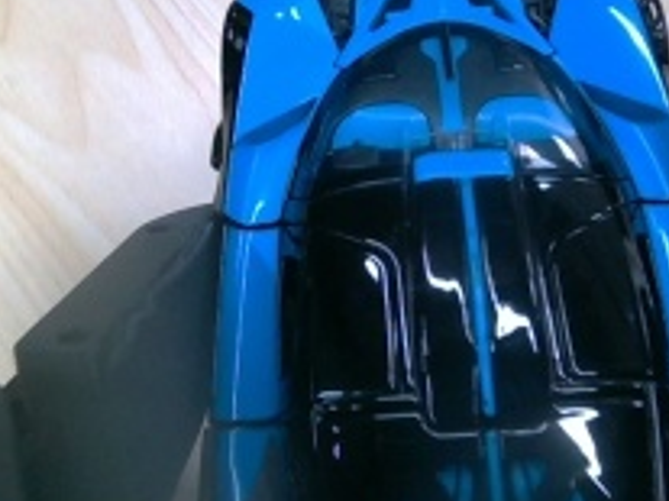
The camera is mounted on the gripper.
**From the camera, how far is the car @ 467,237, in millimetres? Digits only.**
75

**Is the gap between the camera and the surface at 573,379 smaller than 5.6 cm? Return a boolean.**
False

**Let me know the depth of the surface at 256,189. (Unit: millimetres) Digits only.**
83

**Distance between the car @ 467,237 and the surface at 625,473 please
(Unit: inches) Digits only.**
1.1

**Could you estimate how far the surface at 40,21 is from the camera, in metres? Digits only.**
0.185

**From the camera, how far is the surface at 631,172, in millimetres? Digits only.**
77

